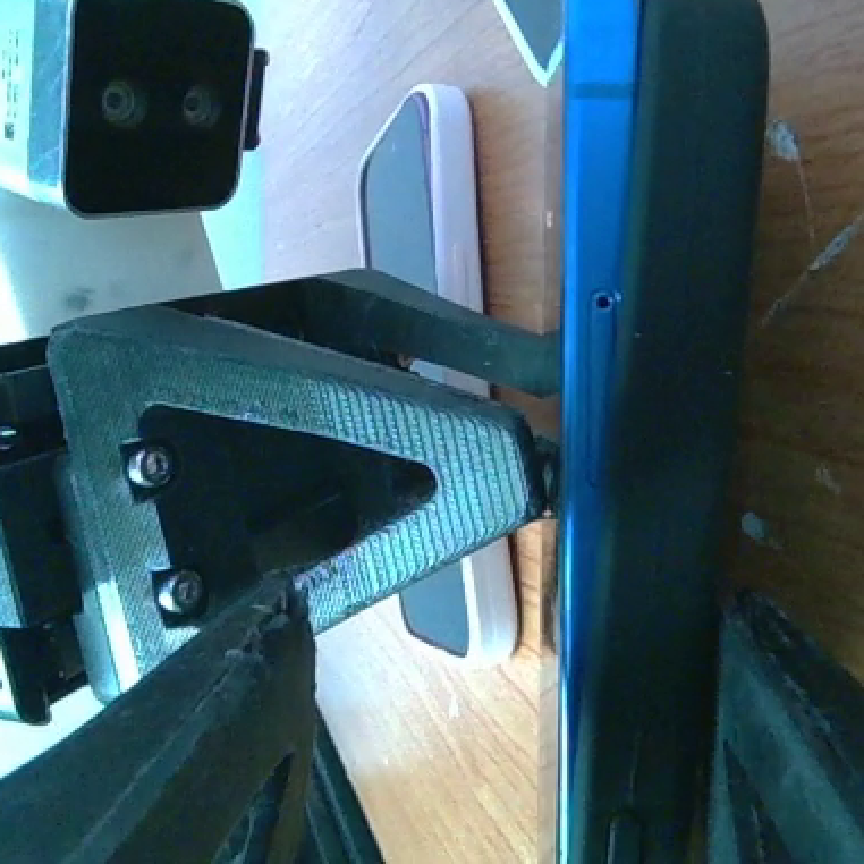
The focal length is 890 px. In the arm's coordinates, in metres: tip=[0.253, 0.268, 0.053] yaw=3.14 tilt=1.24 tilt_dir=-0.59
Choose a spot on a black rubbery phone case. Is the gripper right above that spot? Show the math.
Black rubbery phone case: at (645, 740)
Going straight down, the gripper lands at: (851, 578)
Gap right in the image ≈ 0.012 m (measured in the arm's xy plane; from this camera angle, the point appears left of the landing spot)
Gap up in the image ≈ -0.010 m
Image right, in the arm's axes = (cos(yaw), sin(yaw)) = (cos(3.14), sin(3.14)) = (-1.000, 0.002)
Image up, in the arm's axes = (-sin(yaw), cos(yaw)) = (-0.002, -1.000)
Move = gap right · image right + gap up · image up = 0.012 · (-1.000, 0.002) + (-0.010) · (-0.002, -1.000) = (-0.012, 0.010) m
New position = tip + move = (0.253, 0.268) + (-0.012, 0.010) = (0.241, 0.278) m
Distance to move = √((-0.012)² + 0.010²) = 0.016 m
Lined up (within 0.02 m)? 0.016 < 0.02, so yes
